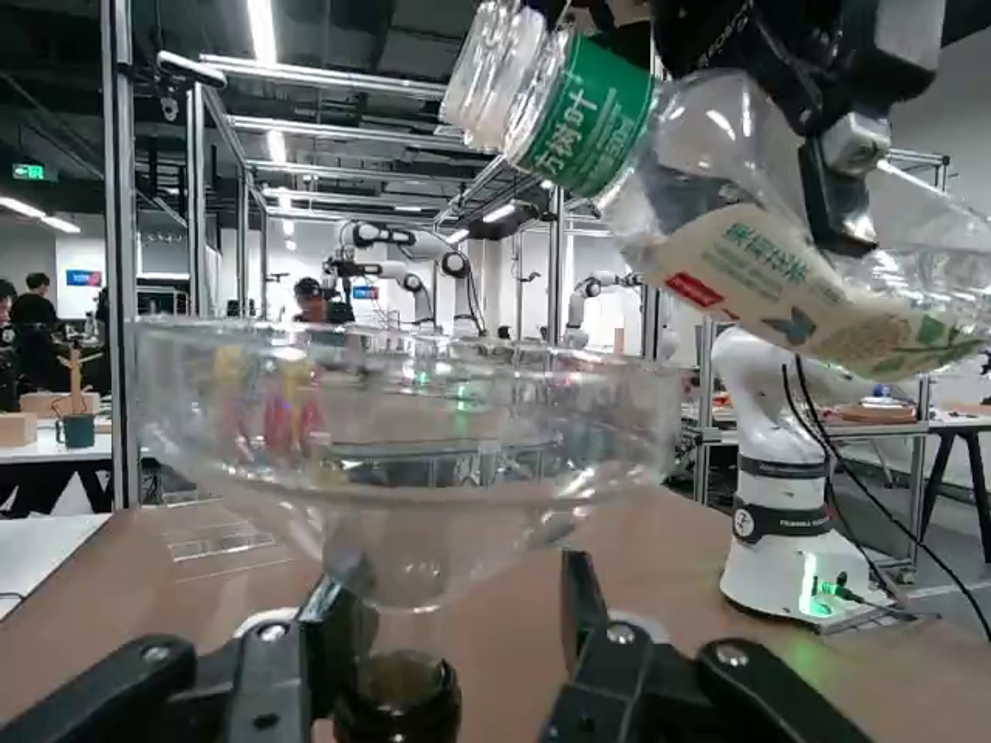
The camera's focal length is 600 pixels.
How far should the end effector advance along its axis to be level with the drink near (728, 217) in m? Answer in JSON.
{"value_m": 0.044}

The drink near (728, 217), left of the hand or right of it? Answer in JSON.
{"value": "right"}

